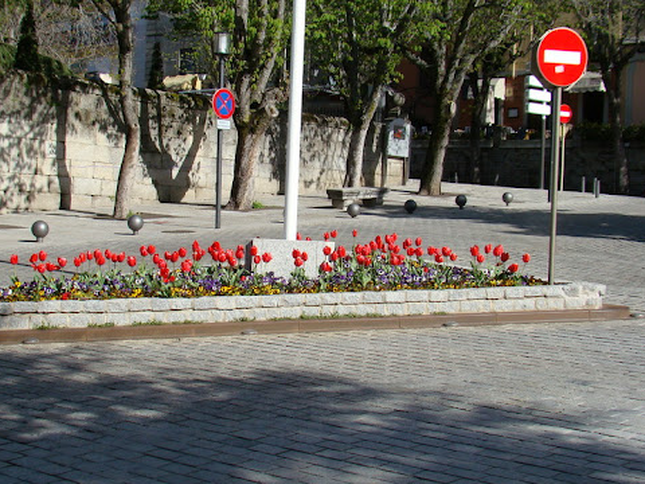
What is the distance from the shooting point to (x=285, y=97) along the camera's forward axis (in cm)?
2635

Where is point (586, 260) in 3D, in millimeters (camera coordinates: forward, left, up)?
(14748, -4197, -289)

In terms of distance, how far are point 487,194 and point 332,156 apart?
18.4 ft

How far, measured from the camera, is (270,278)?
935 centimetres

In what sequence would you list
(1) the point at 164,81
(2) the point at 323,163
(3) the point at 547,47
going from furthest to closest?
(1) the point at 164,81 → (2) the point at 323,163 → (3) the point at 547,47

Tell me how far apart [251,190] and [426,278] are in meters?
13.8

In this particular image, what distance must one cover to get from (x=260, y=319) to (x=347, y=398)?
2.69 metres

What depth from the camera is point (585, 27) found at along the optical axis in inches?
1395

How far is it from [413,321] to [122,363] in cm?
316

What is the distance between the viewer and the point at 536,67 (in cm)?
1052

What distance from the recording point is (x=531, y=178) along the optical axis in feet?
143

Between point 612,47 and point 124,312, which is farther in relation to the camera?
point 612,47

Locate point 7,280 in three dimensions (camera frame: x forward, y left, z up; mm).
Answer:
(10720, 3735, -454)

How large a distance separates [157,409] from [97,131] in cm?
1791

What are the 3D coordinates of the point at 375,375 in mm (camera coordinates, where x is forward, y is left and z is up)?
(6798, -392, -989)

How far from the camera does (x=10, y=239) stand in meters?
15.4

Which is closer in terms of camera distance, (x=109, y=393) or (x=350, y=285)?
(x=109, y=393)

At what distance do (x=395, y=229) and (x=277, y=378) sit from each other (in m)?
12.4

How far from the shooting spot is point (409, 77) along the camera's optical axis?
53084mm

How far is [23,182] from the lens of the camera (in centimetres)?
2067

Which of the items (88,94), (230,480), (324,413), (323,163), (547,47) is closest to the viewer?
(230,480)

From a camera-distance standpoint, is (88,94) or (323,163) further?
(323,163)

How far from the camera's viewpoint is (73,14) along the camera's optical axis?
31.8 m
